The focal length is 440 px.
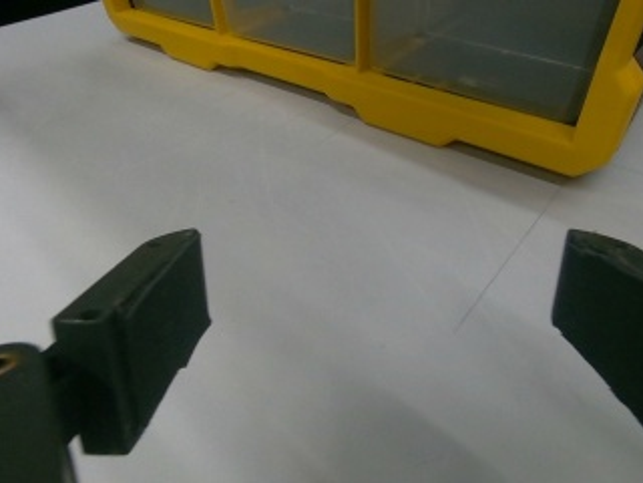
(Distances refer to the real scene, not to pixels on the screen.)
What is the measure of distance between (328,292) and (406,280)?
0.100 feet

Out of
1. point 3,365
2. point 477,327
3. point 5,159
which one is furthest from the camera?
point 5,159

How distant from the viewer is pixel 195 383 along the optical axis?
143mm

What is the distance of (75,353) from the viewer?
6.5 cm

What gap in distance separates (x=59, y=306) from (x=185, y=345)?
0.360ft

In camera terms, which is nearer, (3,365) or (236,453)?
(3,365)

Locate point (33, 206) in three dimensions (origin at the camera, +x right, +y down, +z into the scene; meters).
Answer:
(-0.140, -0.017, 0.219)

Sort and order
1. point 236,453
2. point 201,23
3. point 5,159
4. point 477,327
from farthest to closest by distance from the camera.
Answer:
point 201,23 > point 5,159 > point 477,327 > point 236,453

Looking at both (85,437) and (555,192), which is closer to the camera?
(85,437)

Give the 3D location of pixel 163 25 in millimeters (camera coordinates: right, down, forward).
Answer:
(-117, -162, 331)

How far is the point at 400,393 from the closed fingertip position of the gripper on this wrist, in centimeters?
4.8

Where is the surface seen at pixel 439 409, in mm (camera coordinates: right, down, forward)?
(36, 51, 130)

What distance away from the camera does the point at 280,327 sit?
0.514 ft

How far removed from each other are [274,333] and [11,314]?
101 mm

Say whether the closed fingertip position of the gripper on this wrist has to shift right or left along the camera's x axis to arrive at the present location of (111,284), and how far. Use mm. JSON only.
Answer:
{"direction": "left", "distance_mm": 50}

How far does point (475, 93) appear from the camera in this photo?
21.1 cm

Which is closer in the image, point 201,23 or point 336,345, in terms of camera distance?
point 336,345

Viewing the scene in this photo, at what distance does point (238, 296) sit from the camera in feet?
0.55

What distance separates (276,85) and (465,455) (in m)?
0.26

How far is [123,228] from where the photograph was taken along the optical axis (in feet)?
0.67

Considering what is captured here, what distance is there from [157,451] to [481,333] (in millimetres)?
108

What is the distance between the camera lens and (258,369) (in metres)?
0.15

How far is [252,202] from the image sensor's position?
210 millimetres

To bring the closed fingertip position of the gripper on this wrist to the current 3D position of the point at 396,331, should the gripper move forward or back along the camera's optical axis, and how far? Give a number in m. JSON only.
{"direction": "forward", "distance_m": 0.040}

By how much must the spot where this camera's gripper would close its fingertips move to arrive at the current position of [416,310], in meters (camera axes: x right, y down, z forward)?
(0.020, 0.019, 0.045)

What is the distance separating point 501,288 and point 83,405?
0.458 ft

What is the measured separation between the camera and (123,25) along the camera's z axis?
1.198 ft
